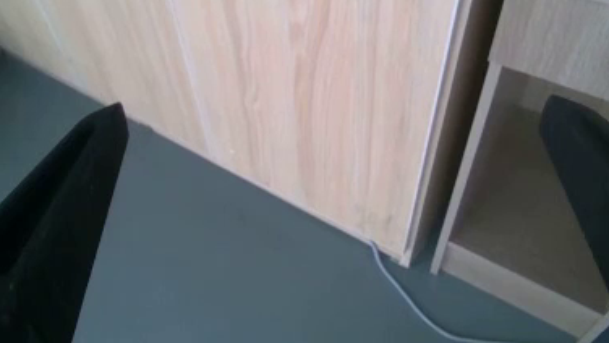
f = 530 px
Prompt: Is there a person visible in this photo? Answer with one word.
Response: No

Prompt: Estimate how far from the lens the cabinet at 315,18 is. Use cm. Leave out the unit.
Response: 67.1

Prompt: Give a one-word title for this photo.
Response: Furniture

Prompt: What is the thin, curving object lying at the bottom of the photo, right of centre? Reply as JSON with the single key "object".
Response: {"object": "cable"}

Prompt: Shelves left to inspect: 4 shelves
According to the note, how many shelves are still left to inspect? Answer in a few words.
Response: 4 shelves

